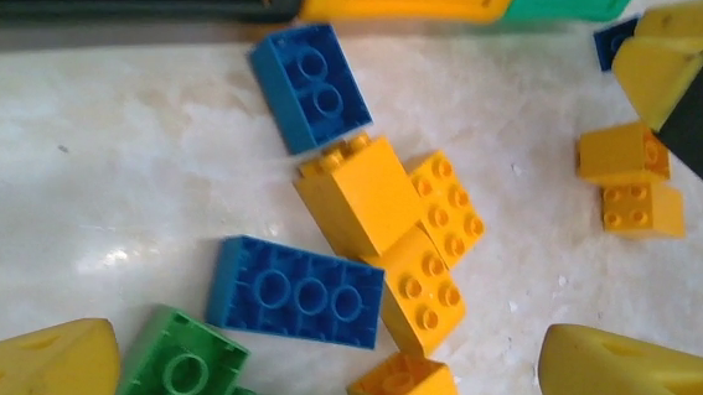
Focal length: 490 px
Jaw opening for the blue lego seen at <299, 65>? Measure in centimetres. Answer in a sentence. The width across the blue lego seen at <299, 65> works out to 3.7 cm.
